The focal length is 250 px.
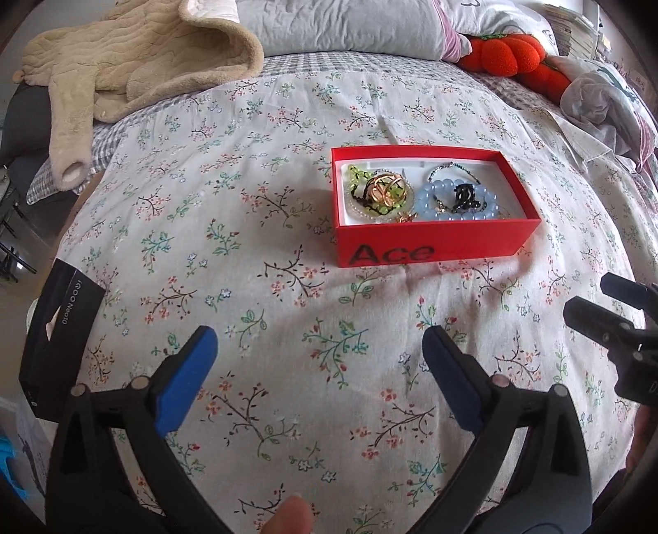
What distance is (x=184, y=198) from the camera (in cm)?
26.4

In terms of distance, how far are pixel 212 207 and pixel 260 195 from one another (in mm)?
54

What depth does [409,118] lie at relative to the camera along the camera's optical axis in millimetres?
345

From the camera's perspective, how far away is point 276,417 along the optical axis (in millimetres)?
145

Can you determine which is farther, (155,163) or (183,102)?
(183,102)

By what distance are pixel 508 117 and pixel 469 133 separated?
0.133 meters

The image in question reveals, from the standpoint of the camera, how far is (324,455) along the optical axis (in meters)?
0.128

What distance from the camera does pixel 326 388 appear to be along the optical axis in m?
0.157

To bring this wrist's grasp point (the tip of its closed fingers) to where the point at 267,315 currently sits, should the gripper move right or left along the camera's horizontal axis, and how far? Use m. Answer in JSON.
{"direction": "left", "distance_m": 0.038}

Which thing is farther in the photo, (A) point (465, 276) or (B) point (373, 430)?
(A) point (465, 276)

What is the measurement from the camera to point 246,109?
0.366 m

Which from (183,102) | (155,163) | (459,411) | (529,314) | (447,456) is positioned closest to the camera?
(459,411)

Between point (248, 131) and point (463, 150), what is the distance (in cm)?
31.7

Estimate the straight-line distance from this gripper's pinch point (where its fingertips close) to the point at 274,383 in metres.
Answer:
0.067

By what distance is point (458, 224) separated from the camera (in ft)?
0.517

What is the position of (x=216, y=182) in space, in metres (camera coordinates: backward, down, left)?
(-0.273, -0.089, 0.119)

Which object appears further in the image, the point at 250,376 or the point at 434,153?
the point at 434,153

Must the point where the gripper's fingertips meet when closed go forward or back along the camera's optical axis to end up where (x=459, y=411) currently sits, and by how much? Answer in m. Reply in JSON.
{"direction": "back", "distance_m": 0.063}

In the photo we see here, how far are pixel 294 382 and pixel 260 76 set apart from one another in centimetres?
49.3

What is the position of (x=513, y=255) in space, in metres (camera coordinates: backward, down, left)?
(-0.194, -0.003, -0.193)

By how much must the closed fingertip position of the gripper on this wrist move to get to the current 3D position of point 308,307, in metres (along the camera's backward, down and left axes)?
(-0.060, 0.003, 0.007)

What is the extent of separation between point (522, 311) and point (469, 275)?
0.216 ft

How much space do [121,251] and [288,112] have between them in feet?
1.051

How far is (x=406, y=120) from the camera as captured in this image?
13.48 inches

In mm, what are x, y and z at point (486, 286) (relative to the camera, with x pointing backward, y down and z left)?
(-180, 24, -144)

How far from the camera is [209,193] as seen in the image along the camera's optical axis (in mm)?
265

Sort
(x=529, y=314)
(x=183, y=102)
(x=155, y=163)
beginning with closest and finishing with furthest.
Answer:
(x=529, y=314)
(x=155, y=163)
(x=183, y=102)
